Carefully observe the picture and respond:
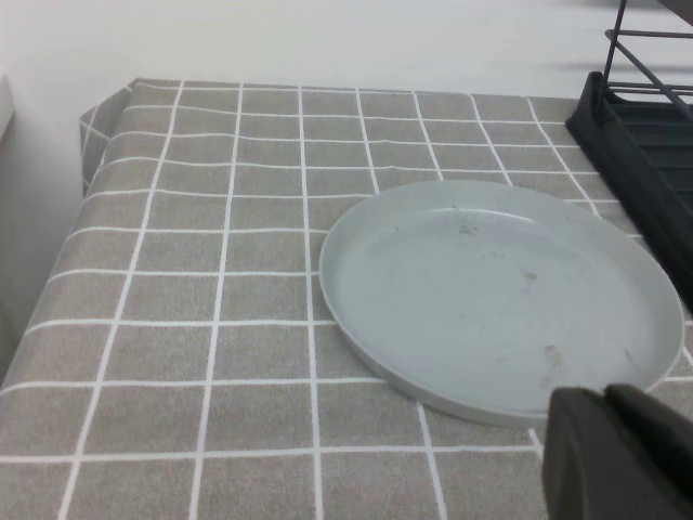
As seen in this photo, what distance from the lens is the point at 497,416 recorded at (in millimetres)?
296

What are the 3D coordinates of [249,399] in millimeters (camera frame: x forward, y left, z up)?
(307, 44, -61)

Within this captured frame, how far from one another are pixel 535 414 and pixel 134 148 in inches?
13.10

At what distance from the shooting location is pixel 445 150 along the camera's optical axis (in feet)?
1.64

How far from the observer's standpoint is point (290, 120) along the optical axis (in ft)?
1.71

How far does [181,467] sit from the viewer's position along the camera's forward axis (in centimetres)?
27.8

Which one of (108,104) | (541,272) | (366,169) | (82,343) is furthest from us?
(108,104)

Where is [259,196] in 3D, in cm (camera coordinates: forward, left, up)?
(43.7, 5.5, 4.8)

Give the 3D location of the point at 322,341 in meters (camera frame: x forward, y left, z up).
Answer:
(0.338, 0.010, -0.038)

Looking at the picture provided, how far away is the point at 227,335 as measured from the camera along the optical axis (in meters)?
0.34

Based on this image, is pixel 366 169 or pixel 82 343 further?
pixel 366 169

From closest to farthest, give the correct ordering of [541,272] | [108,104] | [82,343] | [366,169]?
[82,343] → [541,272] → [366,169] → [108,104]

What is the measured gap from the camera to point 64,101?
56.6cm

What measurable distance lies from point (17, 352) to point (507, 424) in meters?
0.24

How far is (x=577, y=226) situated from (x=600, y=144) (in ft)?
0.34

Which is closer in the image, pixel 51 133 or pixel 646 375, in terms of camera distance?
pixel 646 375

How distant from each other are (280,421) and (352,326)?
7.2 cm

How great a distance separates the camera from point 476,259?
0.40 metres

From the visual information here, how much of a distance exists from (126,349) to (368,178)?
0.700 feet

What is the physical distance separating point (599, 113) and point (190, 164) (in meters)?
0.31

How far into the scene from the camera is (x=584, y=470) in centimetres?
8.4

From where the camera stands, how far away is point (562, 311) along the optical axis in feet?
1.21

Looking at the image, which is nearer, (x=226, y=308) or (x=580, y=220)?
(x=226, y=308)
